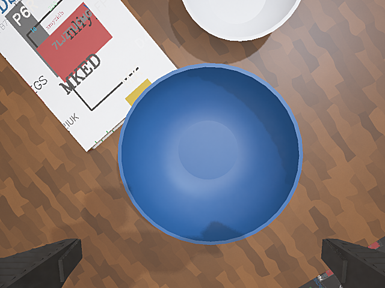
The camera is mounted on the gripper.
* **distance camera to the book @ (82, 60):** 22.1 centimeters.
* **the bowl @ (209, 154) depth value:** 23.5 centimeters.
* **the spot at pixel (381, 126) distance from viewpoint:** 22.4 centimeters.
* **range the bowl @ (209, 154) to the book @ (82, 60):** 15.5 centimeters.
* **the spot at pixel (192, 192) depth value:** 23.6 centimeters.
